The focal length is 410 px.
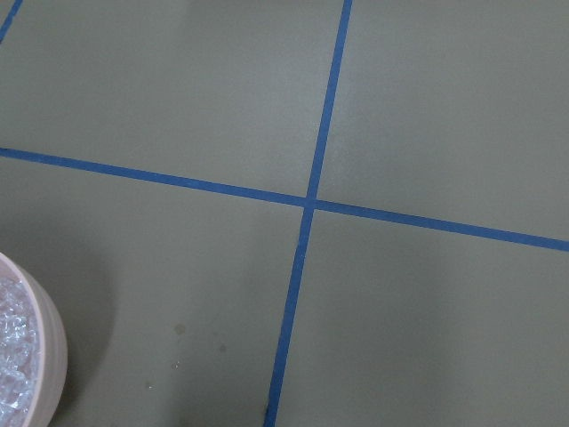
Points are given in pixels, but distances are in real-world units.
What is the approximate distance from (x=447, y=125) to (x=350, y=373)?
0.887 ft

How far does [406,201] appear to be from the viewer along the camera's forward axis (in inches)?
16.13

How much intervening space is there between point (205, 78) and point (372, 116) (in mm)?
191

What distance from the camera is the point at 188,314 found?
380 millimetres

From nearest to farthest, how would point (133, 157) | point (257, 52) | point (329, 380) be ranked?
point (329, 380) < point (133, 157) < point (257, 52)

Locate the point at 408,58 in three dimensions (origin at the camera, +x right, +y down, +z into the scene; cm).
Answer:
(13.9, -17.4, 46.5)

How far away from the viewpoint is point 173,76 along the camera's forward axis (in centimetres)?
46.5

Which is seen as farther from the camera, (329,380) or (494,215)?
(494,215)

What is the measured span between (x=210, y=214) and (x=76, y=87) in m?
0.22

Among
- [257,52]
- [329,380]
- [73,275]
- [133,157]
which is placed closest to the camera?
[329,380]

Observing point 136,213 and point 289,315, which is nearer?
point 289,315

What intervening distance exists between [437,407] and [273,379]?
0.14 meters

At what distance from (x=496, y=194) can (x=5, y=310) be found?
1.514 ft

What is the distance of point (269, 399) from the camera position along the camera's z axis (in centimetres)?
35.5

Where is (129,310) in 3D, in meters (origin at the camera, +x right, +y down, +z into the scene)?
(-0.145, 0.091, 0.382)

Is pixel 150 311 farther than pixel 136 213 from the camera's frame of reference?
No

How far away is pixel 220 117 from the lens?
446 millimetres

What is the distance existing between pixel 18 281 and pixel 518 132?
1.638 feet

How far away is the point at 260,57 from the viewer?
47.1cm

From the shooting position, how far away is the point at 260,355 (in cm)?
36.7

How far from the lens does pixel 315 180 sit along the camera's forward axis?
420 millimetres

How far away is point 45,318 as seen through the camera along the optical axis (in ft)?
0.97

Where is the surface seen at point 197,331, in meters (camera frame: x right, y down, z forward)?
(-0.080, 0.109, 0.375)
